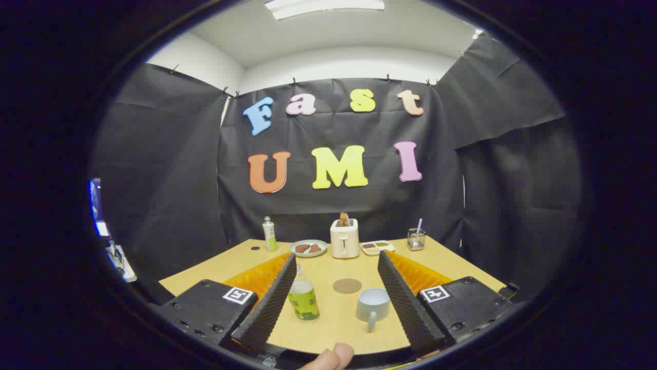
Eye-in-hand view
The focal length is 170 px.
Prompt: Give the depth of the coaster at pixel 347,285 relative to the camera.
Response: 17.5 in

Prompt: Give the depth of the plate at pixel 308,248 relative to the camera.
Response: 30.4 in

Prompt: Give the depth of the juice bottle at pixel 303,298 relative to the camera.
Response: 10.1 in

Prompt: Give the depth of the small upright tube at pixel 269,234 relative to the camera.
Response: 30.3 in

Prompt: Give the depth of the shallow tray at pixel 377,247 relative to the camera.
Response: 29.0 in

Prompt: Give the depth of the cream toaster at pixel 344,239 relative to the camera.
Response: 26.0 in

